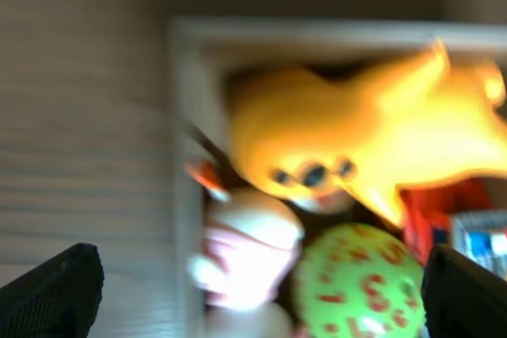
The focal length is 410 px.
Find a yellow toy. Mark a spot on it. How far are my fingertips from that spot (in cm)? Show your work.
Where the fingertips would meet: pixel (252, 267), depth ≈ 9.5 cm
Yellow toy: pixel (370, 135), depth ≈ 18.4 cm
Ahead = object depth - fingertip depth = 18.4 - 9.5 = 8.9 cm
Right of the fingertips ≈ 5.3 cm
Down from the fingertips ≈ -2.8 cm
Straight-line distance = sqrt(ahead^2 + right^2 + down^2) = sqrt(8.9^2 + 5.3^2 + (-2.8)^2) = 10.7 cm
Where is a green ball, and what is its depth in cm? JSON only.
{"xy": [359, 272], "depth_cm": 19.4}
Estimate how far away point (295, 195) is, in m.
0.192
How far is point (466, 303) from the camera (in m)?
0.072
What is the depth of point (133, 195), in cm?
23.3
